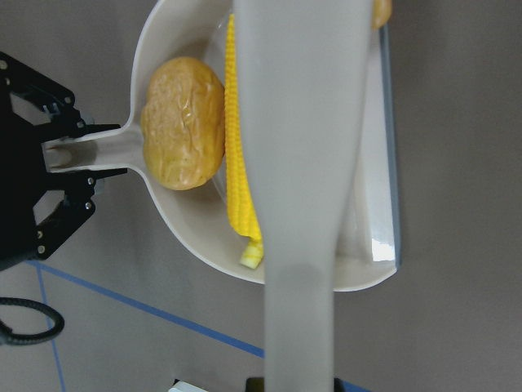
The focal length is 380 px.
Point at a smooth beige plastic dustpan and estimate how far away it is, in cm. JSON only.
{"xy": [182, 28], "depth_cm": 27.4}
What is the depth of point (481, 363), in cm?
25.9
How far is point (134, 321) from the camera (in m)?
0.462
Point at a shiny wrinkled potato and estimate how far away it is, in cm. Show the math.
Position in the image: (182, 113)
Edge pixels: (182, 57), (182, 189)
Span in the image = 189 - 57 = 132 px
Real span ≈ 9.0 cm
Depth = focal length * real span / span in the image = 380 * 9.0 / 132 = 25.9 cm
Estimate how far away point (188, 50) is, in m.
0.287
